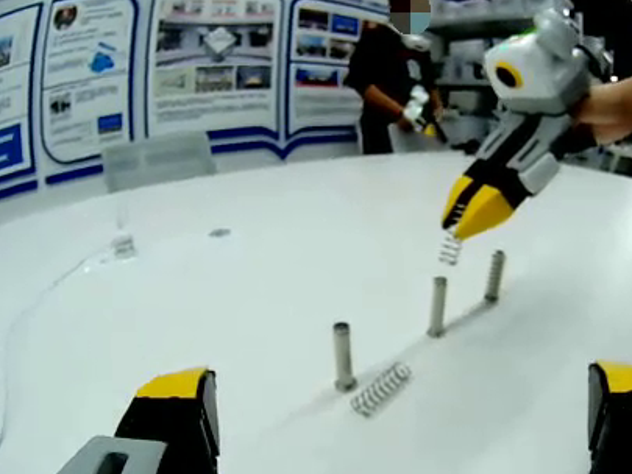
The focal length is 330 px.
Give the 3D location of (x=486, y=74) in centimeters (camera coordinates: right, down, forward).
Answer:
(120.2, -121.7, 198.7)

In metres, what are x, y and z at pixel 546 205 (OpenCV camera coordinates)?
(0.533, -0.071, 0.632)

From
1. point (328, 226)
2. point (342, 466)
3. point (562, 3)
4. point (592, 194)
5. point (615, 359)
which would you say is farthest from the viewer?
point (562, 3)

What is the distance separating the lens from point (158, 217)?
66.0 cm

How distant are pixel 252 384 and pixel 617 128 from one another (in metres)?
0.378

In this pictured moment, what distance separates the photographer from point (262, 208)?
0.687 metres

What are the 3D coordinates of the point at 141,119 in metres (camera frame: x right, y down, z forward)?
(-1.163, -0.703, 1.819)

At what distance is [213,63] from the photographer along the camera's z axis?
192.0cm

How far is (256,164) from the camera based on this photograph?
92.27 inches

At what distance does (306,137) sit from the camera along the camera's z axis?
8.068 ft

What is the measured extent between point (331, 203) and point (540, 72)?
0.538 metres

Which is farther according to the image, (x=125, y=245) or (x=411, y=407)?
(x=125, y=245)

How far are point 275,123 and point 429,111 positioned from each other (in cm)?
120.2

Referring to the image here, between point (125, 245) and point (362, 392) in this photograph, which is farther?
point (125, 245)

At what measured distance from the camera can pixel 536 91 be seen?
191 mm

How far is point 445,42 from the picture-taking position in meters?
2.705

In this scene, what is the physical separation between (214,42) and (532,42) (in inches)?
87.07

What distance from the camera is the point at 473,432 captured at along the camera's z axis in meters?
0.174

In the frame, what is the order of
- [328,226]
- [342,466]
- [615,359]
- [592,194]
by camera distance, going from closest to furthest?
[342,466] < [615,359] < [328,226] < [592,194]

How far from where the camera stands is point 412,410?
0.204 m

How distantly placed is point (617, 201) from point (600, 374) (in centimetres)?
95.9

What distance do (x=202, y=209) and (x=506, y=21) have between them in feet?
8.337

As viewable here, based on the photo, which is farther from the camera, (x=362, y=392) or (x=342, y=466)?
(x=362, y=392)
